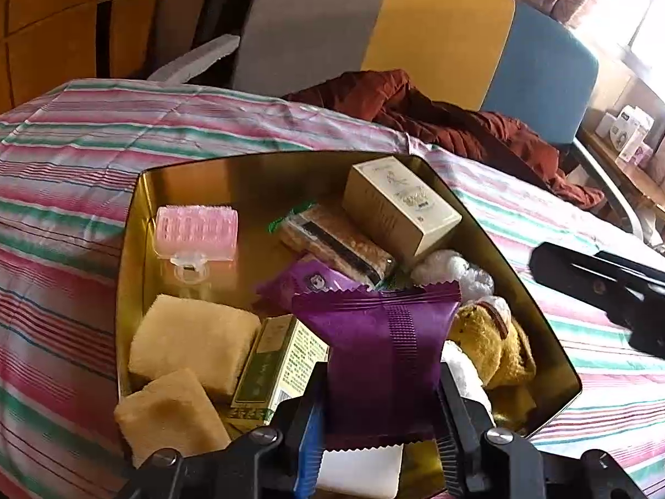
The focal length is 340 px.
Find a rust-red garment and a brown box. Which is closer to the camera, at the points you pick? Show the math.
Rust-red garment: at (499, 141), depth ≈ 58.5 cm
Brown box: at (386, 198), depth ≈ 27.6 cm
Comparison: 27.6 < 58.5
Answer: brown box
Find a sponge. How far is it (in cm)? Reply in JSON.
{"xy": [205, 338], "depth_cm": 16.8}
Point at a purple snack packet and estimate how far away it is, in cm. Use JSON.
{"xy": [386, 340], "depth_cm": 11.0}
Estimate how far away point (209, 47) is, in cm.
63.9
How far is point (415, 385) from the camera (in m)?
0.11
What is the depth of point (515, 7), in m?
0.72
